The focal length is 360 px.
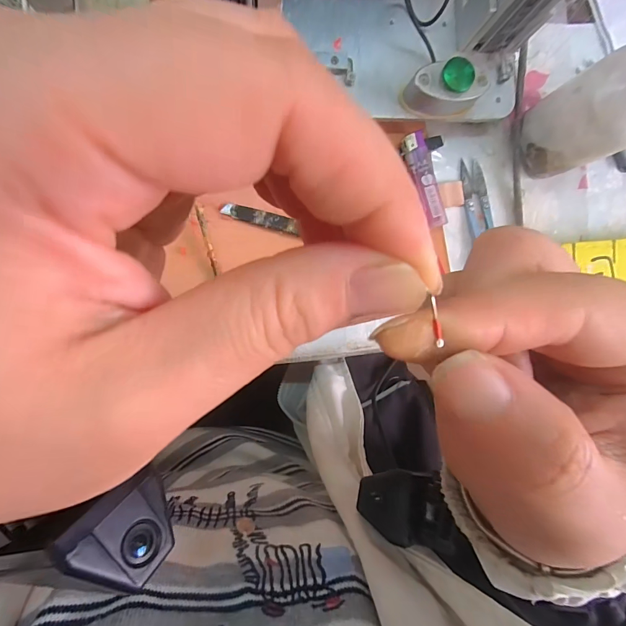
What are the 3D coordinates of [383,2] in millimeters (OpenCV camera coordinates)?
(54, -238, 277)

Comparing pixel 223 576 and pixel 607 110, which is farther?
pixel 607 110

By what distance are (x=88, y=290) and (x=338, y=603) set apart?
0.176m

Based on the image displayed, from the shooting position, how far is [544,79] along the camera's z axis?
0.317 metres

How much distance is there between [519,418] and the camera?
7.0 centimetres

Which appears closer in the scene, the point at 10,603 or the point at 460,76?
the point at 10,603

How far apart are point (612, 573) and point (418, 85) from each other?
284mm

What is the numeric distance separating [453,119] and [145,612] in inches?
14.35

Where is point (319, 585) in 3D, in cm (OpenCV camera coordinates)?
(0.3, 12.8, 17.0)

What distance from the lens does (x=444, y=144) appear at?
1.020 ft

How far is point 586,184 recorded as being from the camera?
32.9 cm

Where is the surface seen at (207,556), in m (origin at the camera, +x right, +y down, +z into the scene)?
(-0.052, 0.121, 0.179)

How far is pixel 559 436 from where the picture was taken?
6.9 centimetres

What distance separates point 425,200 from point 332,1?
164 mm

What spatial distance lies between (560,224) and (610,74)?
123 millimetres

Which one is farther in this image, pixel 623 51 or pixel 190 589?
pixel 623 51

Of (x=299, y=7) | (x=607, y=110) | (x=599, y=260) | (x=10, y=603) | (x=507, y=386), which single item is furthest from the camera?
(x=599, y=260)

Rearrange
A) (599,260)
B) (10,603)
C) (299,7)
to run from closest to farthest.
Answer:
(10,603)
(299,7)
(599,260)

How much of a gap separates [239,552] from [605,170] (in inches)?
16.56

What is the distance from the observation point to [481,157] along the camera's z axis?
31.5cm

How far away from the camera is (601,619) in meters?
0.179

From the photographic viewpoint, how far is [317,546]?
0.185m

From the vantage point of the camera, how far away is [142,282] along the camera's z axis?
63 mm
